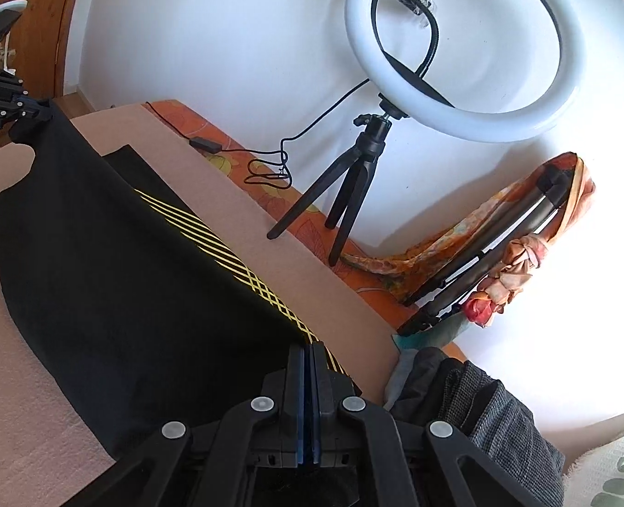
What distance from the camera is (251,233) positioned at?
37.0cm

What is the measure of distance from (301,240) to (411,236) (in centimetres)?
16.3

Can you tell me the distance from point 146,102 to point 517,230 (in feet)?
2.37

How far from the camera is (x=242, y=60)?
0.42m

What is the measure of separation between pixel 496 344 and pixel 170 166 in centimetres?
59.4

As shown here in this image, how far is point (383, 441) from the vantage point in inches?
2.27

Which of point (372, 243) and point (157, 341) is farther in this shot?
point (372, 243)

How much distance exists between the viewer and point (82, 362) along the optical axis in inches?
6.00

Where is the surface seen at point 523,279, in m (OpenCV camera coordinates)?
(0.212, 0.022, 0.222)

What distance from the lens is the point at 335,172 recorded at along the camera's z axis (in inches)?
12.55

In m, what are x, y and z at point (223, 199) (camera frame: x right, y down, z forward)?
(-0.126, -0.078, 0.388)

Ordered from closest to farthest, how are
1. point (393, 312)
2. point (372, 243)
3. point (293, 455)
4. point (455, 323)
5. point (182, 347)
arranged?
point (293, 455) < point (182, 347) < point (455, 323) < point (393, 312) < point (372, 243)

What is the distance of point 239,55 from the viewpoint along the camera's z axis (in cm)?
42.1

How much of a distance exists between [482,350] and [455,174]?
0.29 m

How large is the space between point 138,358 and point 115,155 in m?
0.35

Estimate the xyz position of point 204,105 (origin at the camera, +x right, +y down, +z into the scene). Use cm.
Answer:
(-23.1, -33.0, 52.5)

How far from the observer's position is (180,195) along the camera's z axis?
1.174ft

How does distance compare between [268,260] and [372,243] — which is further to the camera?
[372,243]

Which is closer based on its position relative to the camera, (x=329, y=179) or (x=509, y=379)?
(x=329, y=179)

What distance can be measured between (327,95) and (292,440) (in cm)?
42.6

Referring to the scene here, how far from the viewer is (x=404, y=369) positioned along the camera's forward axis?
297mm

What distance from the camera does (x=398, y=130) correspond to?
1.127ft

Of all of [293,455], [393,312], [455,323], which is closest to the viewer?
[293,455]
